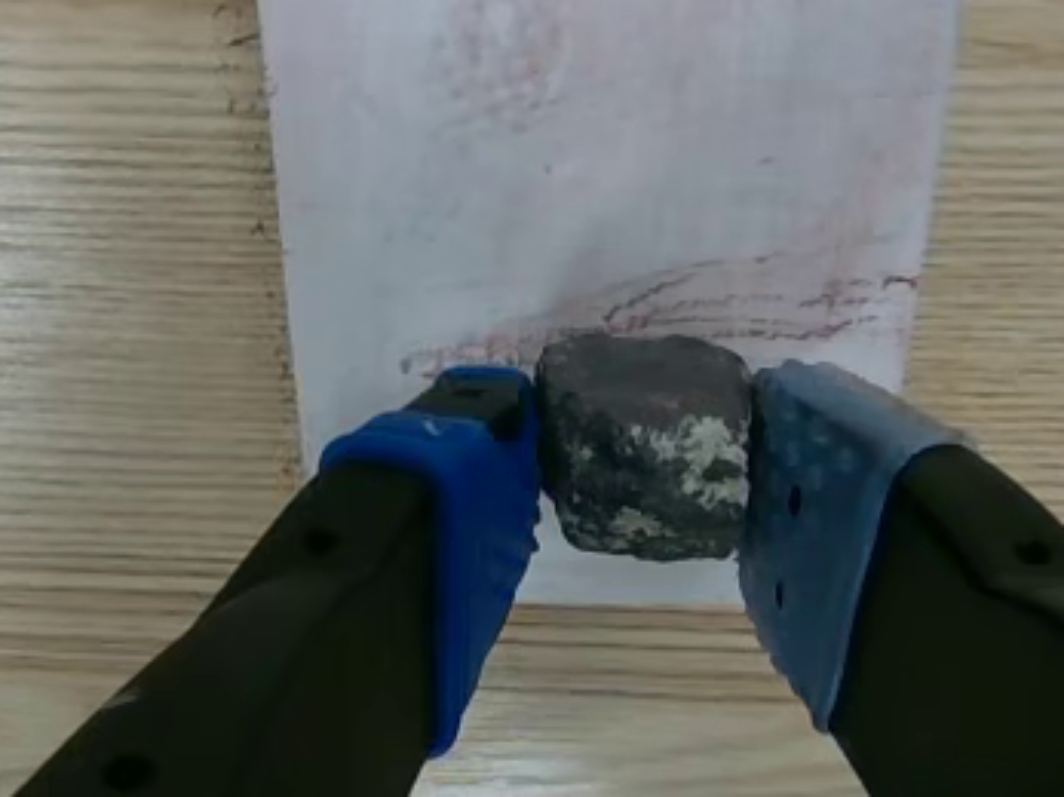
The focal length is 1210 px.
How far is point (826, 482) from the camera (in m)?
0.119
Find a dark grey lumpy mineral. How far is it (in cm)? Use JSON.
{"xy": [645, 421], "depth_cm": 12.6}
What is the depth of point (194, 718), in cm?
8.1
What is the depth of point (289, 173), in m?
0.115
